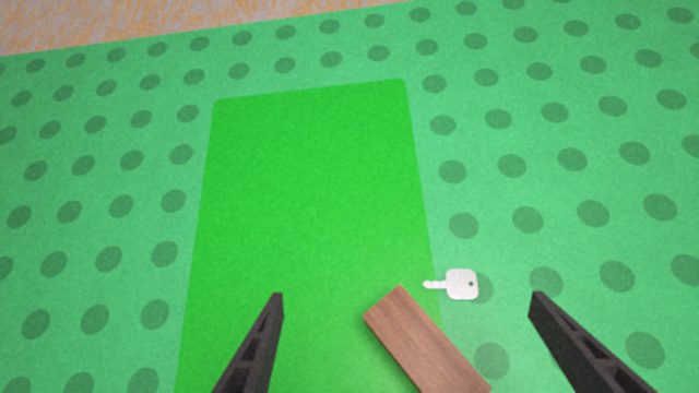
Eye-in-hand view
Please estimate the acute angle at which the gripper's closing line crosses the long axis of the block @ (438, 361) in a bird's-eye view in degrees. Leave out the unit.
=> 52
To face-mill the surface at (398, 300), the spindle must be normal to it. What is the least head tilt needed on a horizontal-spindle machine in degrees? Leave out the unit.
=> 90
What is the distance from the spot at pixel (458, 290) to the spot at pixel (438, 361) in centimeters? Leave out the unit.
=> 7.3
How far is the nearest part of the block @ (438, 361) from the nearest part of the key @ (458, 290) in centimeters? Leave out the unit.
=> 2.0
